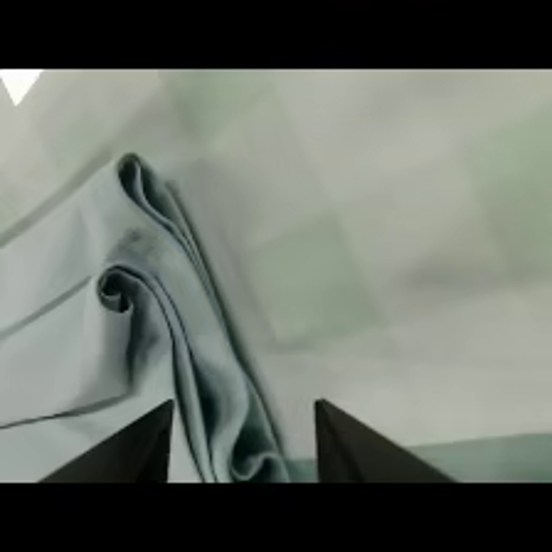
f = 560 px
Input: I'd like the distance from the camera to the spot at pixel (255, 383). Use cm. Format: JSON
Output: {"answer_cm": 24.2}
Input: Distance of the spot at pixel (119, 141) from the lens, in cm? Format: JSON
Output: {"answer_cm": 24.0}
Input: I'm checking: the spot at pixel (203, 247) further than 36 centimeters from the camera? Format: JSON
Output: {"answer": false}
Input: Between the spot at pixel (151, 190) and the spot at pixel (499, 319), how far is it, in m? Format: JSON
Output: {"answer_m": 0.142}
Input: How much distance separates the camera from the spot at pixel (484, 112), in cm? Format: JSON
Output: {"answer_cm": 15.2}
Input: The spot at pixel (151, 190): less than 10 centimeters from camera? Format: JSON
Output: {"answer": false}
